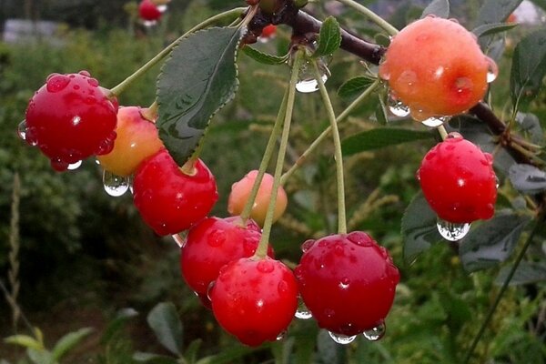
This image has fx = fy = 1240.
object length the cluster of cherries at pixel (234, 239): 93 millimetres
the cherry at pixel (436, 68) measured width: 20 millimetres
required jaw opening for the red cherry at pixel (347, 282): 20 millimetres
